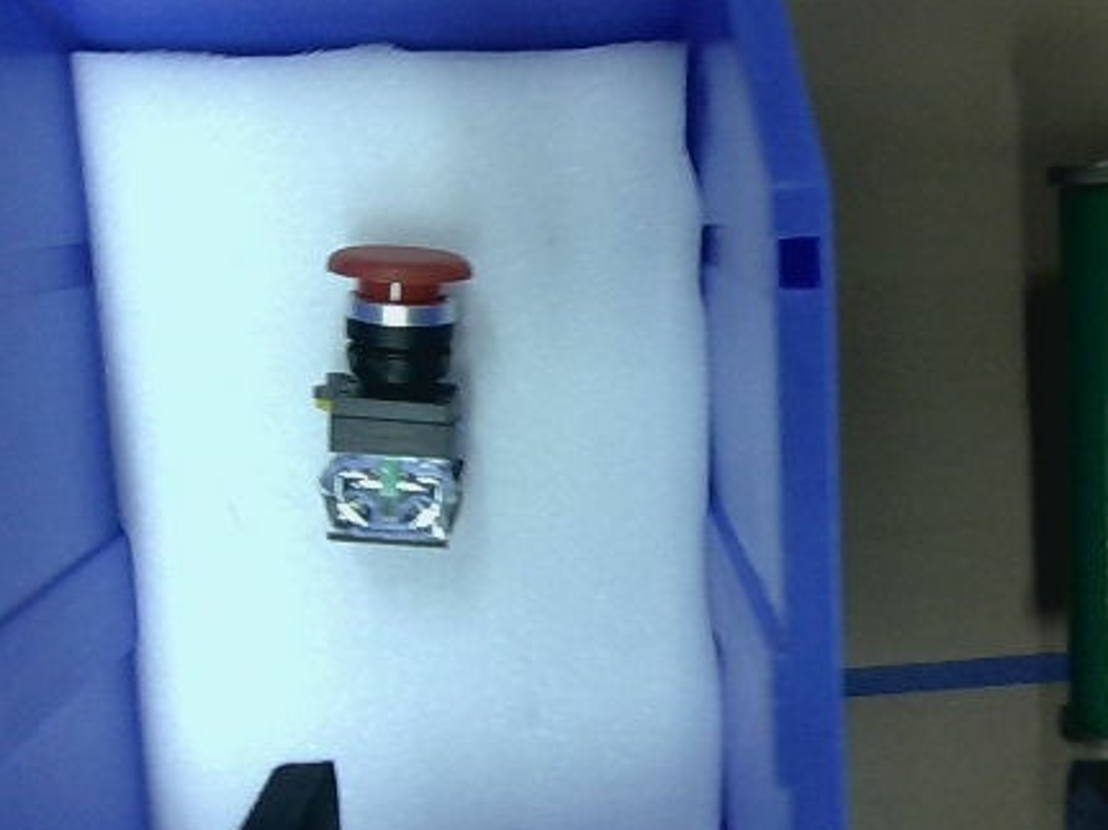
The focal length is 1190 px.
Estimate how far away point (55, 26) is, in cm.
31.6
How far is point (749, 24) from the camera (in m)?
0.263
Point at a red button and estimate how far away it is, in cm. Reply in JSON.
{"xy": [394, 273], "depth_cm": 30.6}
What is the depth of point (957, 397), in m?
0.382
